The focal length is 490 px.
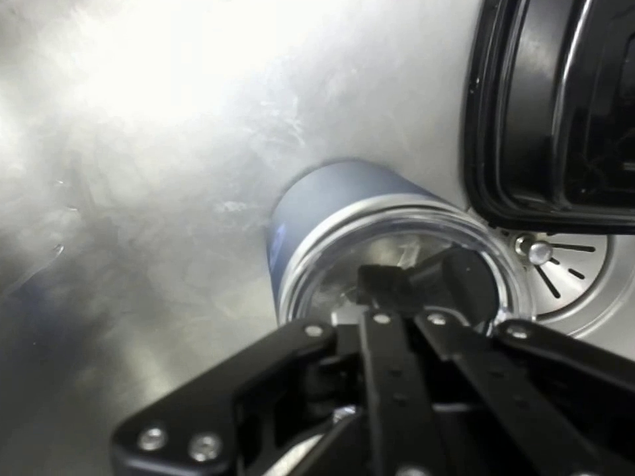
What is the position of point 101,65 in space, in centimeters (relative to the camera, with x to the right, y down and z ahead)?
(-10.8, -8.7, 23.9)

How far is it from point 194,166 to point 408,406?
0.669ft

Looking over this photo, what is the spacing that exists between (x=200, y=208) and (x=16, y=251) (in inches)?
3.93

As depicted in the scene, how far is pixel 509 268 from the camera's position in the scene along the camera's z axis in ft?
0.622

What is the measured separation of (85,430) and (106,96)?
18.3 centimetres

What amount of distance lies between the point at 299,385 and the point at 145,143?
183 millimetres

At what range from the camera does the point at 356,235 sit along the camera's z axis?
7.09 inches

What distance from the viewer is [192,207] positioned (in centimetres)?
26.7

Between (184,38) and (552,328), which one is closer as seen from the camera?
(184,38)

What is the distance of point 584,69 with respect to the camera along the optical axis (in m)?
0.215

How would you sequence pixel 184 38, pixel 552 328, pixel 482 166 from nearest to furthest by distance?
pixel 184 38 → pixel 482 166 → pixel 552 328

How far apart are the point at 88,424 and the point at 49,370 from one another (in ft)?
0.136

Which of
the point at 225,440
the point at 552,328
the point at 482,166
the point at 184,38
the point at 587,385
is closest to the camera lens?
the point at 225,440

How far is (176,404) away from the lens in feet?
0.303

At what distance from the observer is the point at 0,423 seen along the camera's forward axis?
0.677ft

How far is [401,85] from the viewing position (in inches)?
10.25

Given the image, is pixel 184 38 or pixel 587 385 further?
pixel 184 38

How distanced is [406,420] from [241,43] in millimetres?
214

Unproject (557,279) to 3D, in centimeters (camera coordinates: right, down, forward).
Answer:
(15.0, 2.6, 31.0)

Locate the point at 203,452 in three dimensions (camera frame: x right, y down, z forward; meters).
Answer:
(-0.021, 0.039, 0.086)

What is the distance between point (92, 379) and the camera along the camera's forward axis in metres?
0.278

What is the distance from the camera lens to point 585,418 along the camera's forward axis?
0.359ft

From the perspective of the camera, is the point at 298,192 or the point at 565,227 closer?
the point at 298,192
